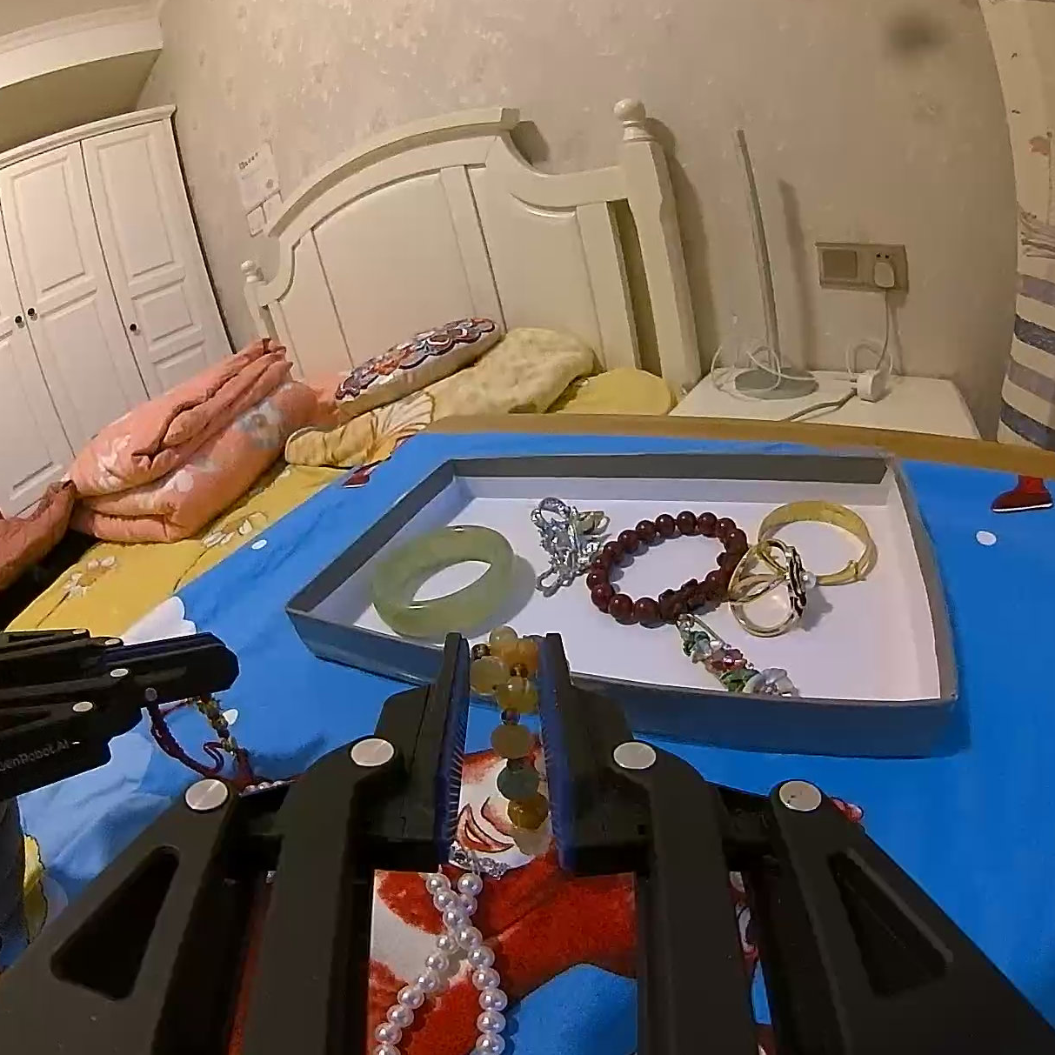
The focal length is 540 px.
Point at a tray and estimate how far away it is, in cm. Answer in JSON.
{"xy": [869, 658], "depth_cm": 17.3}
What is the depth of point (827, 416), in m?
0.687
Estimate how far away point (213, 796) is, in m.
0.061
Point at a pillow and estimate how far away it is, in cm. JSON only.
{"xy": [438, 352], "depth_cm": 98.8}
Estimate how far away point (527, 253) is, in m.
1.075
